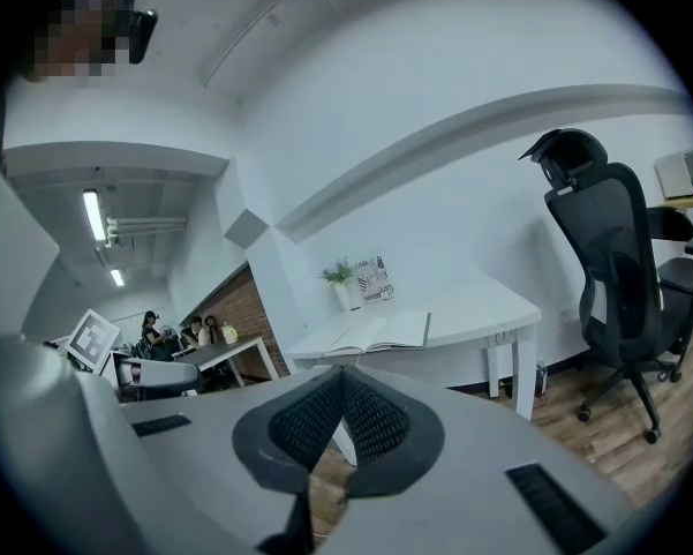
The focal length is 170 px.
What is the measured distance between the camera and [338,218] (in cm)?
108.0

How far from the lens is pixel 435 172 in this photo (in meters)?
0.773

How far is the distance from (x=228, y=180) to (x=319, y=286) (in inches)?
43.28

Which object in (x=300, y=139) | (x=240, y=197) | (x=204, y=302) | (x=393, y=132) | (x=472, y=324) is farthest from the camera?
(x=204, y=302)

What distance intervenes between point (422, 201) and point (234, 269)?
1752mm

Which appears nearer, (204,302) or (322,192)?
(322,192)

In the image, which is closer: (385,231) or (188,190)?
(385,231)

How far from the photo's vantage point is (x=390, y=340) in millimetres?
399

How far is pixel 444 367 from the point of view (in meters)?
0.900

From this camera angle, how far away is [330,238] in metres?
1.132

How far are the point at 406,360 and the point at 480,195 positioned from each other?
84.6 centimetres

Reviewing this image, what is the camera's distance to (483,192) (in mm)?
682

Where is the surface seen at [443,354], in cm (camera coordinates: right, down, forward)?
(23.1, 18.3, 36.4)

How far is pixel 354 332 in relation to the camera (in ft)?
1.892

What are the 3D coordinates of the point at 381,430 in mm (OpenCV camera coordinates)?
(17, 75, 68)

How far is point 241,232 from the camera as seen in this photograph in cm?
118.2

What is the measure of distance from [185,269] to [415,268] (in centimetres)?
384.1

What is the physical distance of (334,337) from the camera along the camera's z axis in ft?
2.093

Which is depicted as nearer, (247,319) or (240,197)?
(240,197)

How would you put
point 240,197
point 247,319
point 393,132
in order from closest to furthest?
point 393,132, point 240,197, point 247,319

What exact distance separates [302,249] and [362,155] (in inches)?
29.66

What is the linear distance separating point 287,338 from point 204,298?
1999mm

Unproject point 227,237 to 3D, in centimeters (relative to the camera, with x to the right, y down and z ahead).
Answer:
(-94.9, -32.7, 121.7)
